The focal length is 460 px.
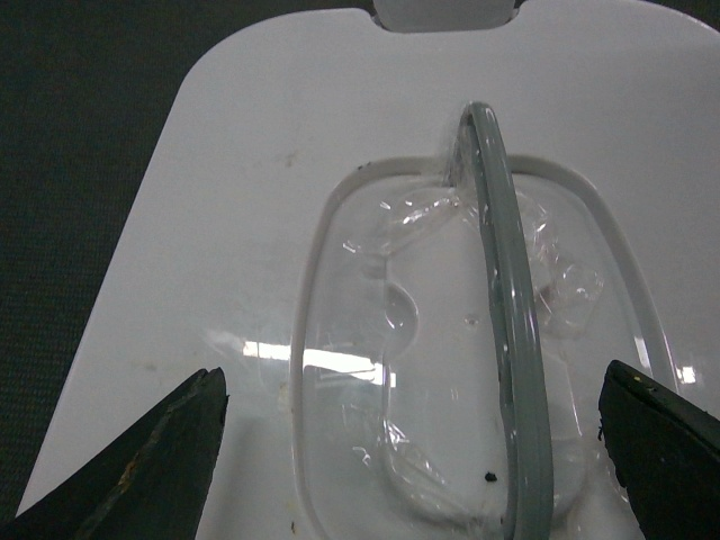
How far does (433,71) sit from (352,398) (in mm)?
140

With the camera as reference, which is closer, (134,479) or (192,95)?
(134,479)

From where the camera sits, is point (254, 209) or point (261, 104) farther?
point (261, 104)

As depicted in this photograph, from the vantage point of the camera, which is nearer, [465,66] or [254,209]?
[254,209]

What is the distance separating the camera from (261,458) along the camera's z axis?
111mm

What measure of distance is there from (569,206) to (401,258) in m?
0.06

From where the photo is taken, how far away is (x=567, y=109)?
0.17 meters

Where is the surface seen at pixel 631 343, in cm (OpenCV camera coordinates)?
(7.1, 1.7, 12.3)

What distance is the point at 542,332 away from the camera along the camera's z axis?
0.403 feet

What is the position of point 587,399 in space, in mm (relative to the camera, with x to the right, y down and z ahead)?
(54, 30, 113)

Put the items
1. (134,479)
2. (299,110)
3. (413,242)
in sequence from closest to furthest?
(134,479) → (413,242) → (299,110)

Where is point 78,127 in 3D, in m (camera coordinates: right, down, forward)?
(-0.139, -0.073, 0.215)

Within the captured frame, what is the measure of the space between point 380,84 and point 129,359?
137 millimetres

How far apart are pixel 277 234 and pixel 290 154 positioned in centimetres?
3.6

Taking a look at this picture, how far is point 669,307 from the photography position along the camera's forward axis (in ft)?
0.41

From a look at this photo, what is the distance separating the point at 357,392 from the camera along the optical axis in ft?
0.39

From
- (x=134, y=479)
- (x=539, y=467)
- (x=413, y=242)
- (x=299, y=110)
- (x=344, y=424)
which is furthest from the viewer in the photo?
(x=299, y=110)

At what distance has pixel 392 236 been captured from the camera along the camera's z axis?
144 mm

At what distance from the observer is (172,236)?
14.9 cm

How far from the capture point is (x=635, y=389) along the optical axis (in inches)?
3.47

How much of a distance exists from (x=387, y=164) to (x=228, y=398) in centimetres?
9.4

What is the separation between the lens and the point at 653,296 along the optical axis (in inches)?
5.09

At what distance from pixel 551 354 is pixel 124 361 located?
4.60 inches
